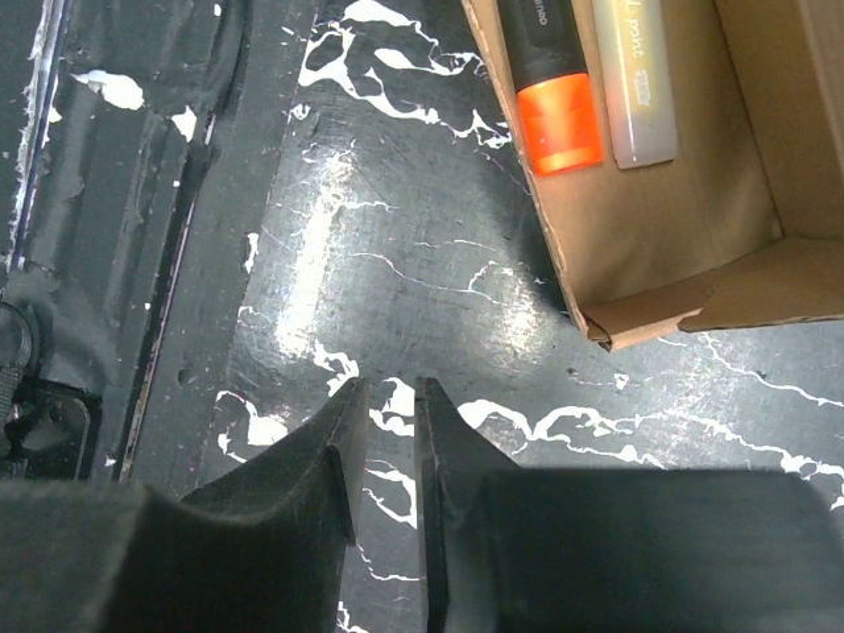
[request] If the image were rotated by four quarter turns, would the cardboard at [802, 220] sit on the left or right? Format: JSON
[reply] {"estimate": "right"}
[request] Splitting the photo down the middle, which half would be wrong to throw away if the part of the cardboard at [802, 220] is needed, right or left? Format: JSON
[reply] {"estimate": "right"}
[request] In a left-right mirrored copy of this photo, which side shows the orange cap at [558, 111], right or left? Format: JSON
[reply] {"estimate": "left"}
